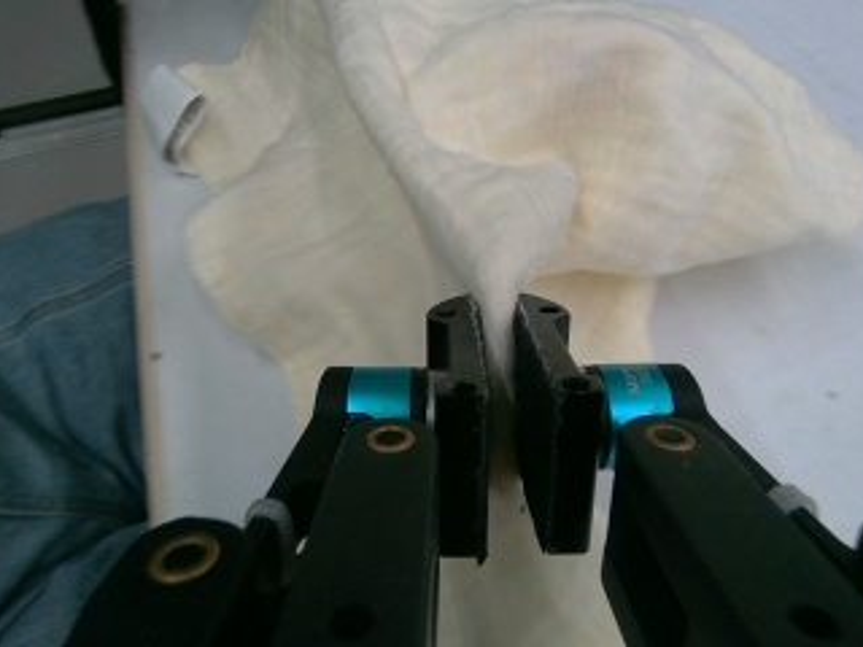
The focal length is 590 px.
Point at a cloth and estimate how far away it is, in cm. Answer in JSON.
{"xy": [659, 171], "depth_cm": 16.4}
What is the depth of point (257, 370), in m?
0.193
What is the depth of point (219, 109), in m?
0.252
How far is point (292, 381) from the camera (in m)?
0.189
